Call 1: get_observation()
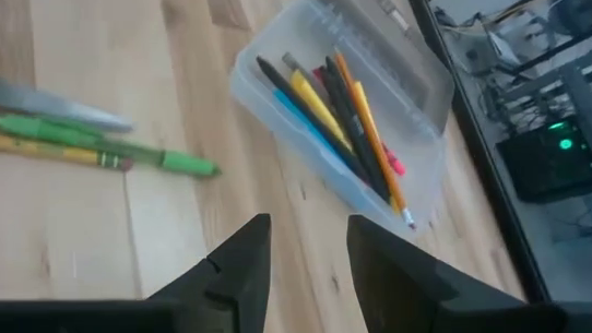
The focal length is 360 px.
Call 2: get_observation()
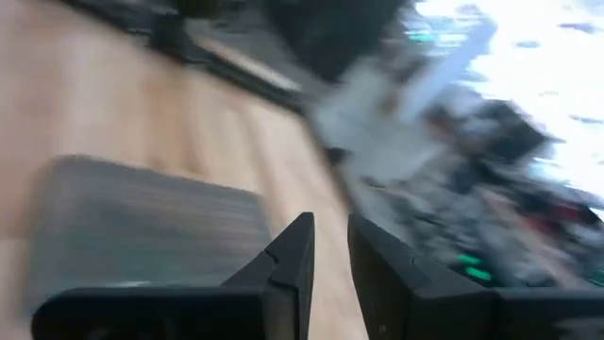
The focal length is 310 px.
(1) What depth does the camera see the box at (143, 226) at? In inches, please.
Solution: 9.6 in
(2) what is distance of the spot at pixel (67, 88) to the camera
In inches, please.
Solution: 14.5 in
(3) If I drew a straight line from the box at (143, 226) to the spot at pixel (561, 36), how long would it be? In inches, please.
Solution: 144.2 in
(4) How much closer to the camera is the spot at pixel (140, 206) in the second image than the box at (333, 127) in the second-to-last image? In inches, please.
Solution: 2.7 in
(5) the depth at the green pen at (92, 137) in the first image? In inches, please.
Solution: 8.1 in
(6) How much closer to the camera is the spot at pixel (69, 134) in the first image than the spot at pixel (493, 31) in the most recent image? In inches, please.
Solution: 113.2 in
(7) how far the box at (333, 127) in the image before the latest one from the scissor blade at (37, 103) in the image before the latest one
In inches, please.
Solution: 8.8 in
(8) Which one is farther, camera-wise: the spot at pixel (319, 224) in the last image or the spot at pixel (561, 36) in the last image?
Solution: the spot at pixel (561, 36) in the last image
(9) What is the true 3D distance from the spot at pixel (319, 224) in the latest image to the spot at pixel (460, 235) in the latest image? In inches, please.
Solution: 107.4 in
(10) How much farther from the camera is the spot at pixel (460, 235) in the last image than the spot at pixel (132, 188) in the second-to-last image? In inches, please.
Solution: 102.2 in
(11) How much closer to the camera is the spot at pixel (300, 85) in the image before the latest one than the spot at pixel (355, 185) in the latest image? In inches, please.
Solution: 117.6 in
